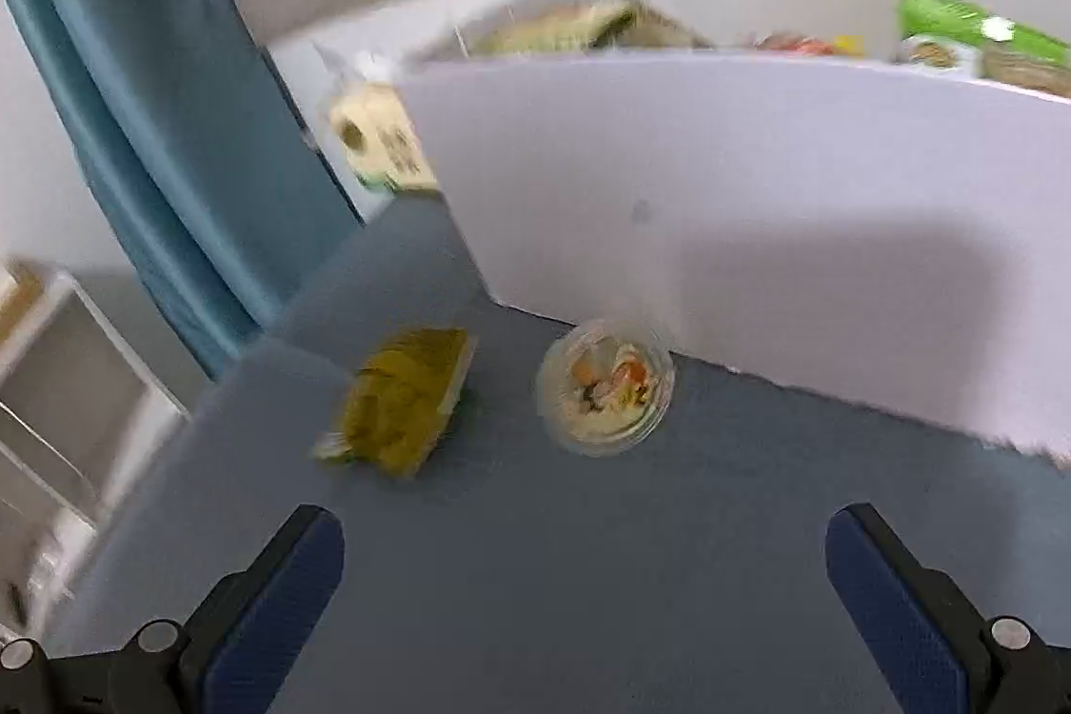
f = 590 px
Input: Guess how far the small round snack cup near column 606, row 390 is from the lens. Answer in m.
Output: 0.189 metres
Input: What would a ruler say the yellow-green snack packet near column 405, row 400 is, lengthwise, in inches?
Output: 2.3 inches
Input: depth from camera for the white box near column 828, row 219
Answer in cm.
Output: 14.1 centimetres
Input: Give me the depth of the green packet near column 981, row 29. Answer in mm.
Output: 174 millimetres
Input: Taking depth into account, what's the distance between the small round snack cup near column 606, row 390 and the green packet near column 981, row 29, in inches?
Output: 8.5 inches
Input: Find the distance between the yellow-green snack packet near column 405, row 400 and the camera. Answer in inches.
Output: 8.0 inches
